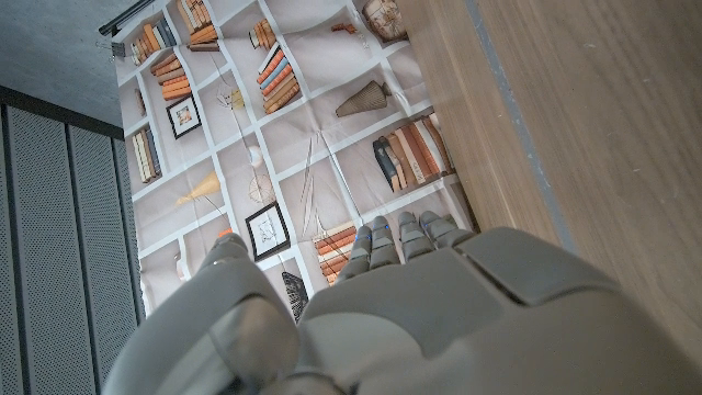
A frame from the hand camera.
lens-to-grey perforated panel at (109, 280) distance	1113 mm
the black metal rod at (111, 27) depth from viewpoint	821 mm
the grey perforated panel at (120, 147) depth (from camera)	1339 mm
